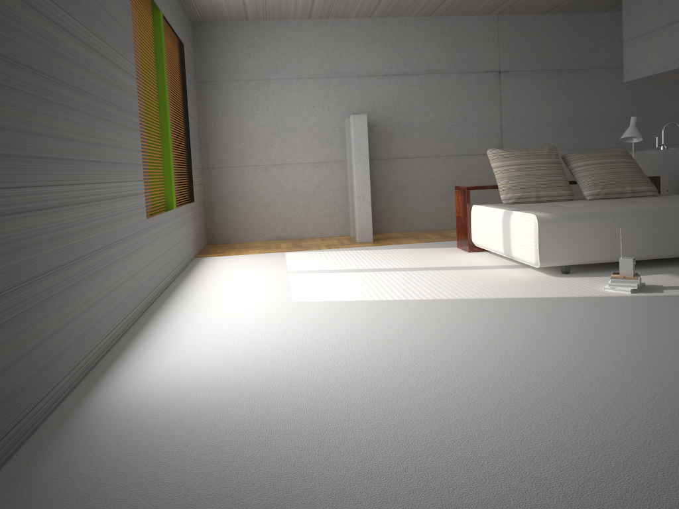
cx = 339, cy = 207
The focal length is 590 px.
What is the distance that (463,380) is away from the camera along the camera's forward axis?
8.59 feet

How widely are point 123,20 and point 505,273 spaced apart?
143 inches

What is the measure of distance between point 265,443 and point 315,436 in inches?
7.2

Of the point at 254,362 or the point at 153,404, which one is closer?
the point at 153,404

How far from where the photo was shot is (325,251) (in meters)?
7.04

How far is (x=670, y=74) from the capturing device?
743cm

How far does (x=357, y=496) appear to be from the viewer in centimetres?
174

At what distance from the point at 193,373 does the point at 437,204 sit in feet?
20.8

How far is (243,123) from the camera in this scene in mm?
8373

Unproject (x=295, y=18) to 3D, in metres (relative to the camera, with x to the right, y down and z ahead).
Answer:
(-0.62, -2.68, 8.30)

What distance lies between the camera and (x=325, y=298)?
445cm

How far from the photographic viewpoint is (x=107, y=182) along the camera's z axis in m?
3.52

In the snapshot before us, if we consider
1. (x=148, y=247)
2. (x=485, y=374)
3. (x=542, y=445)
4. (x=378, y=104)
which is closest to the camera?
(x=542, y=445)

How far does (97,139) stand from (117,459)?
1928 mm

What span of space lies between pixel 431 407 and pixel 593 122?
779cm

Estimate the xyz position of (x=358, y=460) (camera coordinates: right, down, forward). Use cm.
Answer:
(6, 84, 195)

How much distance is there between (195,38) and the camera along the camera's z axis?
8.24 metres

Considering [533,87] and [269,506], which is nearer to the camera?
[269,506]

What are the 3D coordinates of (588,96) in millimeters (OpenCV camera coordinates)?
(3797, -1697, 8939)

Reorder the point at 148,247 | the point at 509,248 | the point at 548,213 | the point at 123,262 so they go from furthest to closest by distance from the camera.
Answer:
the point at 509,248, the point at 548,213, the point at 148,247, the point at 123,262

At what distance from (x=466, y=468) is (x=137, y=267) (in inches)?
116

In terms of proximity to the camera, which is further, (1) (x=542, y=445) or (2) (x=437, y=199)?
(2) (x=437, y=199)

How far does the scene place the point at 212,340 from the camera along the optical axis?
3.45 meters
